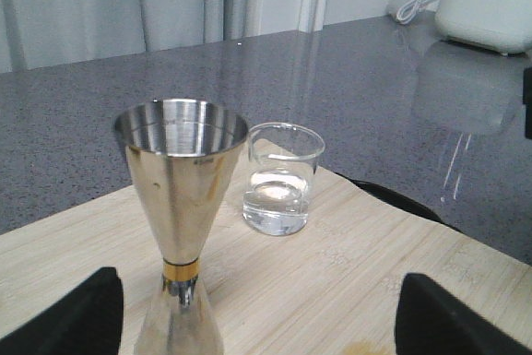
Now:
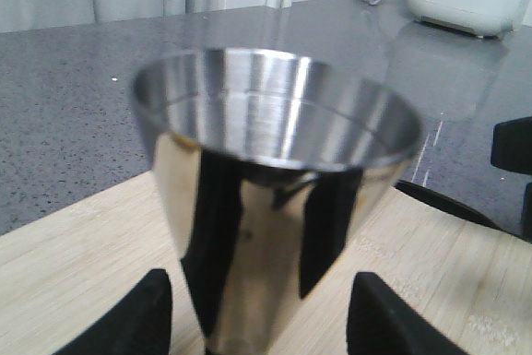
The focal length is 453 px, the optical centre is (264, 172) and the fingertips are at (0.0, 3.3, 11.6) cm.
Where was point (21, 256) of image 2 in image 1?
[74, 224]
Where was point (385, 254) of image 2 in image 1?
[334, 234]
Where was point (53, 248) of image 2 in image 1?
[95, 220]
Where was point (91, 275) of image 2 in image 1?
[119, 237]
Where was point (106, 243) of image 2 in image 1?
[131, 218]
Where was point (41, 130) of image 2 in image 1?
[96, 141]
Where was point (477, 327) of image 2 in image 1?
[387, 285]
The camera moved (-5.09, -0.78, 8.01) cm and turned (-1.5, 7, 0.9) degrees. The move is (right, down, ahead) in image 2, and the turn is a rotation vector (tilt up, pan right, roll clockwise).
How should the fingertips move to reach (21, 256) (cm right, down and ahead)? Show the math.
Same point in image 1: (74, 224)
Lens distortion: small
Without the rotation = (74, 224) rotated by (1.5, -7, -0.9) degrees = (7, 218)
Disparity in y = 218 - 256 = -38 px
Pixels from centre = 218 - 172 = 46 px
Depth = (focal length × move down - pixels from centre × move ahead) / disparity = (453 × (-0.78) - 46 × 8.01) / (-38) = (-353.34 - 368.46) / (-38) = -721.8 / (-38) = 19.0 cm
Right of the camera ≈ -10.0 cm
Down from the camera ≈ 3.5 cm
From the fingertips = (right, down, depth) - fingertips = (-10.0, 3.5, 19.0) - (0.0, 3.3, 11.6) = (-10.0, 0.2, 7.4) cm
Between the fingers? no
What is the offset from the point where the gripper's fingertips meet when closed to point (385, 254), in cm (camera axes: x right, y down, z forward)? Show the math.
Same point in image 1: (334, 234)
Lens distortion: small
Without the rotation = (334, 234) rotated by (1.5, -7, -0.9) degrees = (279, 221)
Disparity in x = 279 - 385 = -106 px
Pixels from centre = 279 - 264 = 15 px
Depth = (focal length × move right - pixels from centre × move ahead) / disparity = (453 × (-5.09) - 15 × 8.01) / (-106) = (-2305.77 - 120.15) / (-106) = -2425.92 / (-106) = 22.9 cm
Right of the camera = (x - centre x) × depth / focal length = (385 - 264) × 22.9 / 453 = 6.1 cm
Down from the camera = (y - centre y) × depth / focal length = (254 - 172) × 22.9 / 453 = 4.1 cm
From the fingertips = (right, down, depth) - fingertips = (6.1, 4.1, 22.9) - (0.0, 3.3, 11.6) = (6.1, 0.8, 11.3) cm
Between the fingers? no
